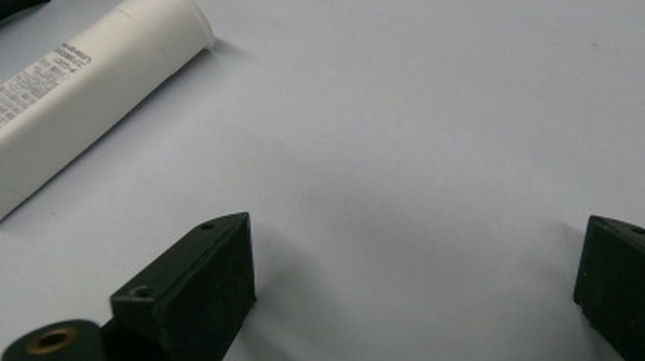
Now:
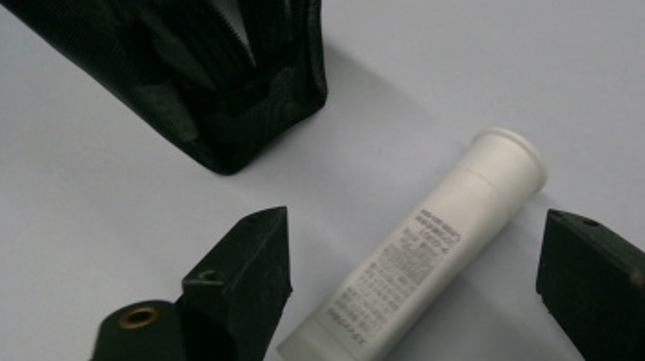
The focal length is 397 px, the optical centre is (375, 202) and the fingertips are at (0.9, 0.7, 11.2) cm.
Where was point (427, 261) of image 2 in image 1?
[53, 80]
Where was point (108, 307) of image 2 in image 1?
out of view
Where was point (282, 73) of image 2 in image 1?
out of view
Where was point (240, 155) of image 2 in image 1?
out of view
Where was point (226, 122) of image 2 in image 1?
out of view
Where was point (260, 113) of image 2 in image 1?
out of view
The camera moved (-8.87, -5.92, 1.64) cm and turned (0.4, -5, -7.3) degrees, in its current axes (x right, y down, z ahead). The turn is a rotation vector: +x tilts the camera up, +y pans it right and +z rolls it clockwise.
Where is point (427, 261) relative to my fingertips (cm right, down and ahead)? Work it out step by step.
Match in image 1: (53, 80)
Lens distortion: small
Without the rotation = (53, 80) rotated by (-0.4, 5, 7.3) degrees = (124, 55)
Shift in x = 124 - 427 = -303 px
Pixels from centre = 124 - 375 = -251 px
Depth = (focal length * move right - pixels from centre * move ahead) / shift = (397 * (-8.87) - (-251) * 1.64) / (-303) = (-3521.39 - (-411.64)) / (-303) = -3109.75 / (-303) = 10.3 cm
Right of the camera = (x - centre x) * depth / focal length = (427 - 375) * 10.3 / 397 = 1.3 cm
Down from the camera = (y - centre y) * depth / focal length = (261 - 202) * 10.3 / 397 = 1.5 cm
From the fingertips = (right, down, depth) - fingertips = (1.3, 1.5, 10.3) - (0.9, 0.7, 11.2) = (0.4, 0.8, -0.9) cm
Between the fingers? yes
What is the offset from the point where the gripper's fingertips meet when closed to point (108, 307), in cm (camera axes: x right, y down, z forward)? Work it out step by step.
Match in image 1: out of view, so can't triangulate
Depth: about 12.0 cm
Right of the camera = (x - centre x) * depth / focal length = (108 - 375) * 12.0 / 397 = -8.1 cm
Down from the camera = (y - centre y) * depth / focal length = (307 - 202) * 12.0 / 397 = 3.2 cm
From the fingertips = (right, down, depth) - fingertips = (-8.1, 3.2, 12.0) - (0.9, 0.7, 11.2) = (-9.0, 2.5, 0.8) cm
Between the fingers? no
